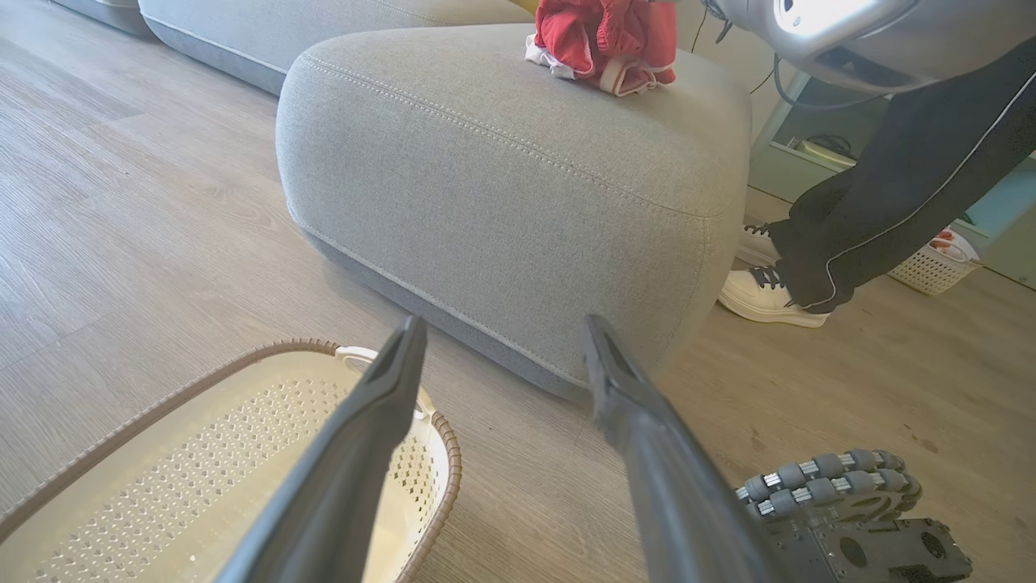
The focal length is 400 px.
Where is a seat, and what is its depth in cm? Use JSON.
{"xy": [501, 186], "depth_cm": 38.8}
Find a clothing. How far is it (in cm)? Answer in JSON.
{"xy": [607, 37], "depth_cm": 39.4}
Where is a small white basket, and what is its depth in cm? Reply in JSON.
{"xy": [931, 271], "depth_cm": 108.4}
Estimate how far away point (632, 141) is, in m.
0.39
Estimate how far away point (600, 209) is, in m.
0.36
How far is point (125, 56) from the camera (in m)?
1.13
